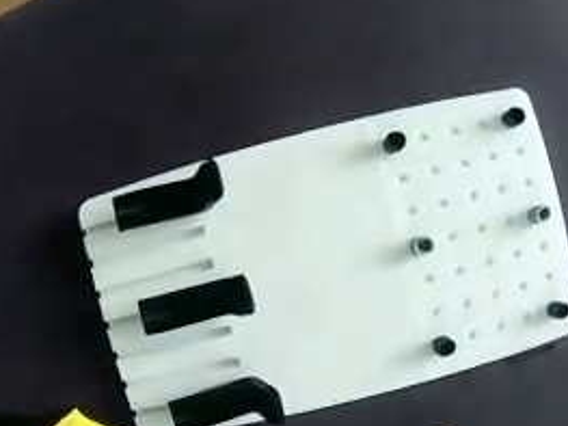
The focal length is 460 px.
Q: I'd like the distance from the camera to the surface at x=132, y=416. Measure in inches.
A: 10.6
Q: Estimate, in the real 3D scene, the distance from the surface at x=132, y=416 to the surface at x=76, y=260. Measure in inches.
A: 4.4
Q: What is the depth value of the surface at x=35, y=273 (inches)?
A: 11.1
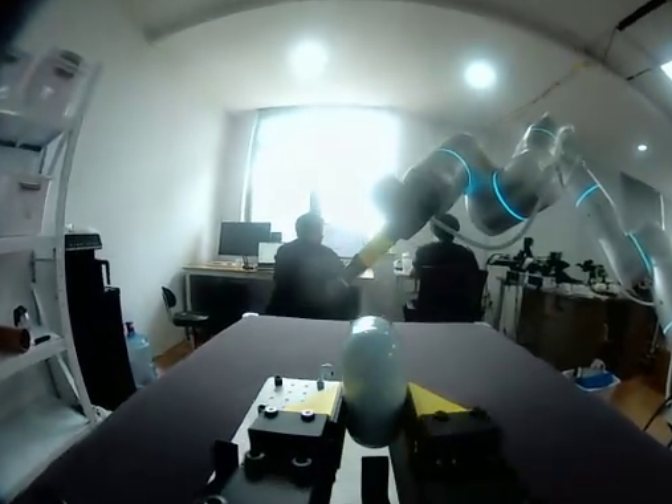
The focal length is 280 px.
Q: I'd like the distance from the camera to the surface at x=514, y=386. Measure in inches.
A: 12.8
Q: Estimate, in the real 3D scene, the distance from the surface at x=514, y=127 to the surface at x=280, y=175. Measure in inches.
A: 106.5
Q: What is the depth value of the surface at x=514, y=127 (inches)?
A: 98.1
